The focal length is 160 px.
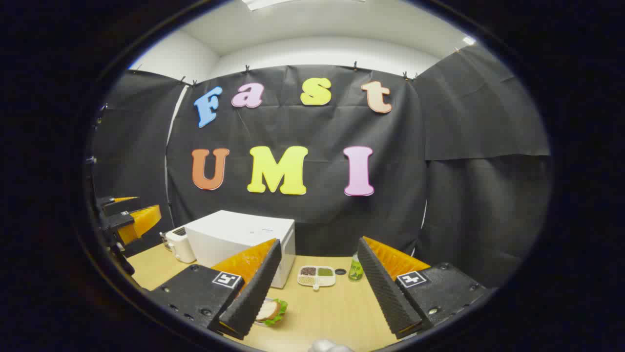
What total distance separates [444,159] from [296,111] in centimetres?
91.8

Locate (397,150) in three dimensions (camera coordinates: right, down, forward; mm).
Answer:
(481, -192, 808)

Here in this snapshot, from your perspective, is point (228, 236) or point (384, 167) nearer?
point (228, 236)

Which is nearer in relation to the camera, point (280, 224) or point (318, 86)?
point (280, 224)

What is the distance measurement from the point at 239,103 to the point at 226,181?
1.990ft

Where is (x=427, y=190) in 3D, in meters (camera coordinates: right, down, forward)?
(0.690, 0.074, 0.781)

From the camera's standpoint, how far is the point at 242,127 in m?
0.890

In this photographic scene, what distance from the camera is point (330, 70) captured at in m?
0.799

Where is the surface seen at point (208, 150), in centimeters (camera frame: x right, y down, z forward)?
(-74.3, -23.0, 88.5)

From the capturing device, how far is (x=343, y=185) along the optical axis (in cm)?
85.6

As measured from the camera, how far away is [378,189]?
83.4cm

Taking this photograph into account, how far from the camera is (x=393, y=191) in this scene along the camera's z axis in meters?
0.823

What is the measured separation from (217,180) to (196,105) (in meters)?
0.749

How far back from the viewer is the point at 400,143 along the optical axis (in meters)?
0.802

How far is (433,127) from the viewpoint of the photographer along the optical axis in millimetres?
676

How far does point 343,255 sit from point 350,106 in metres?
1.041

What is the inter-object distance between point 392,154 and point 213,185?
45.97 inches

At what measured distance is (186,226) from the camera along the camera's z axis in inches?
18.17

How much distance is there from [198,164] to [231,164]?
0.319m

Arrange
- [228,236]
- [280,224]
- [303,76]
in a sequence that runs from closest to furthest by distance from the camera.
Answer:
[228,236] < [280,224] < [303,76]

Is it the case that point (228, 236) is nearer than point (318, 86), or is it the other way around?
point (228, 236)

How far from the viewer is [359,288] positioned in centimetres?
47.2

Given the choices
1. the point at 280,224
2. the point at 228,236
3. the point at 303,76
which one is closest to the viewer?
the point at 228,236
